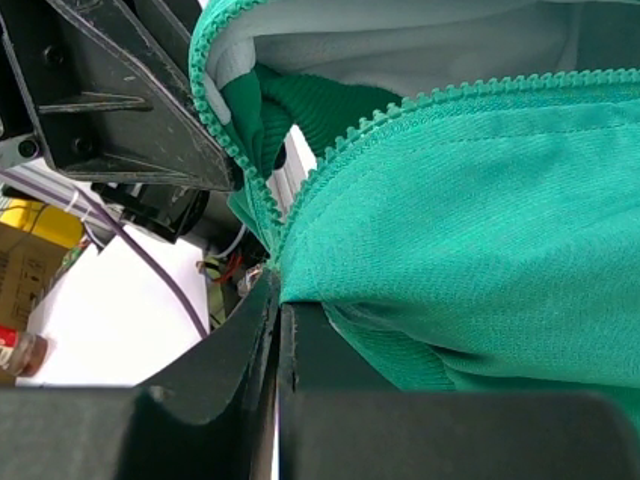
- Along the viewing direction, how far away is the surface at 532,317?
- Around 12.7 centimeters.
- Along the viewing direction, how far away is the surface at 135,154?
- Around 18.9 centimeters.
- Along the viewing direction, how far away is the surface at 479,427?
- Around 3.3 centimeters.
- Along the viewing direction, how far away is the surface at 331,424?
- Around 3.3 centimeters.
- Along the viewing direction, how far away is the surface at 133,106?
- Around 17.4 centimeters.
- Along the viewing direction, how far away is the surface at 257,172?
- Around 15.3 centimeters.
